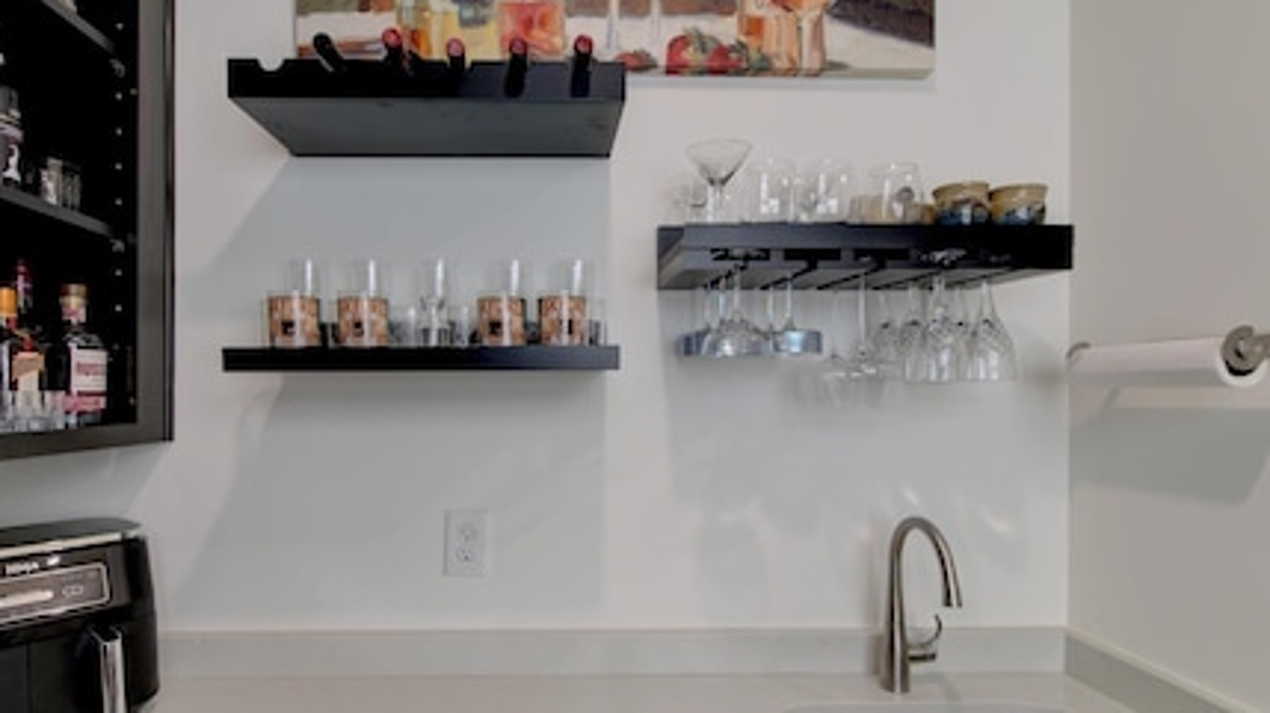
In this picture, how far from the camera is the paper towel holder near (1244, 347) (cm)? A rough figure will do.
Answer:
Estimated at 115cm.
